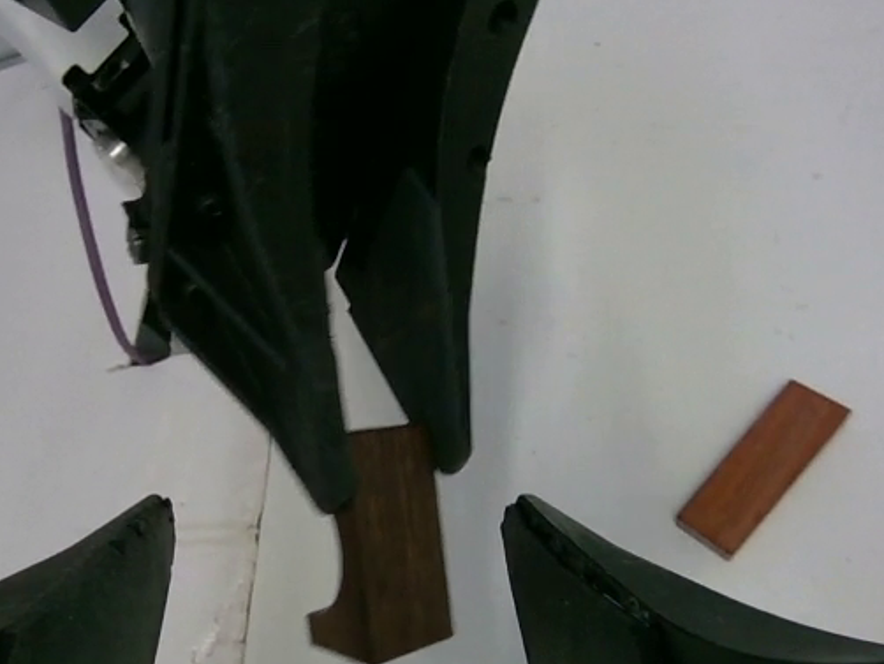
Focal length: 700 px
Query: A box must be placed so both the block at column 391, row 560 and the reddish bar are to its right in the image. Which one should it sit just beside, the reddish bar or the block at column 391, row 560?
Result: The block
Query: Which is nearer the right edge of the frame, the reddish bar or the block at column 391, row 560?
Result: The reddish bar
